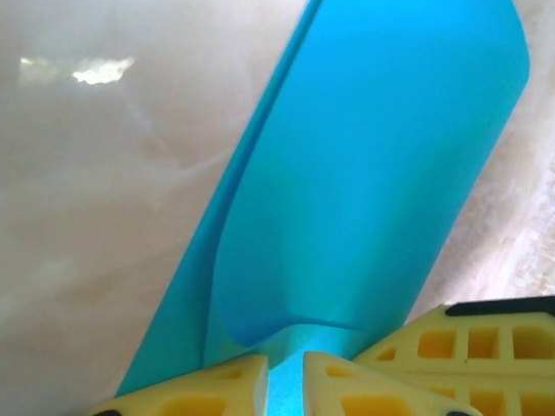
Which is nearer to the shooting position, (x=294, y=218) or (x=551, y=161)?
(x=294, y=218)

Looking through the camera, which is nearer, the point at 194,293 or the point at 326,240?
the point at 194,293

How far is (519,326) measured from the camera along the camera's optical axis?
0.097 meters

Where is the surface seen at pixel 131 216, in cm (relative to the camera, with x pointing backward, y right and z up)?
(-6.1, -2.2, -0.1)

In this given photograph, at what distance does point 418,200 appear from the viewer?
11.7cm

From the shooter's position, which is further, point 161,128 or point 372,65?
point 372,65

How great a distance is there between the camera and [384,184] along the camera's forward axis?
104 mm

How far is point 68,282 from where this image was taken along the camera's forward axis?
0.057 meters

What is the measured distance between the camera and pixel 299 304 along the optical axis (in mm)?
96

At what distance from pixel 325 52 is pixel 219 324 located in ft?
0.186

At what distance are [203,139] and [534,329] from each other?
8.9 centimetres

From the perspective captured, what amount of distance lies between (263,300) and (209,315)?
0.045 ft

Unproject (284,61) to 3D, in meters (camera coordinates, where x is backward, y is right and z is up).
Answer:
(-0.071, 0.001, 0.025)

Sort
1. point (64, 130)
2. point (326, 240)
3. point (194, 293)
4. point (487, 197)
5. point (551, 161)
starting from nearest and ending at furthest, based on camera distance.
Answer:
point (64, 130)
point (194, 293)
point (326, 240)
point (487, 197)
point (551, 161)

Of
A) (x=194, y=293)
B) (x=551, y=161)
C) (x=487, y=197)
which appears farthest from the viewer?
(x=551, y=161)

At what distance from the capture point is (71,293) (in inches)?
2.29

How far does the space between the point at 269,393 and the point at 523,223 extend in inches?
6.40

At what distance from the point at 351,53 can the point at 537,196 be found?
16.3cm

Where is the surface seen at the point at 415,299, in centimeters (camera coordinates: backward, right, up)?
(-13.6, 4.7, -3.1)

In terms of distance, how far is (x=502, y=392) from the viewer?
8.3 cm

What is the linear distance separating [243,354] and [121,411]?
29 millimetres

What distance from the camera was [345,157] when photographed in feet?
0.297

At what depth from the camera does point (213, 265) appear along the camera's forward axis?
0.075 meters
